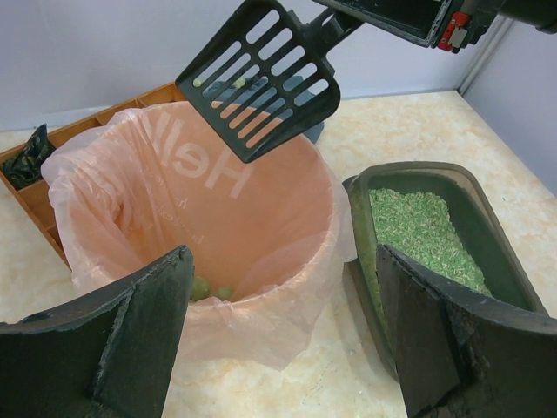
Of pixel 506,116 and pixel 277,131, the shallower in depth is pixel 277,131.
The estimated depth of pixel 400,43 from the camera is 0.79 metres.
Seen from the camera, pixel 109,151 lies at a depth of 0.31 metres.
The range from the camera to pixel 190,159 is 0.39 metres.
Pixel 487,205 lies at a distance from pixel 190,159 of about 0.47 metres.
